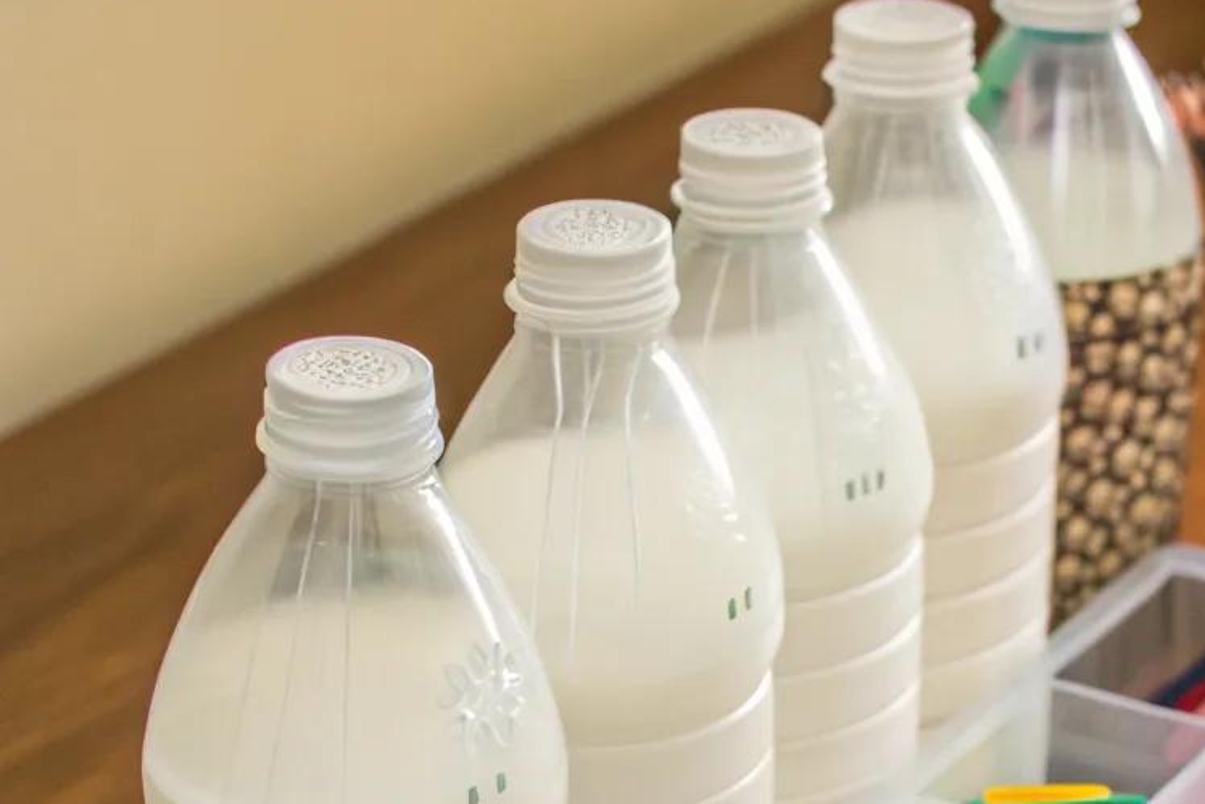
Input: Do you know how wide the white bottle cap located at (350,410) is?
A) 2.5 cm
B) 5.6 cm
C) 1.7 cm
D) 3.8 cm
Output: D
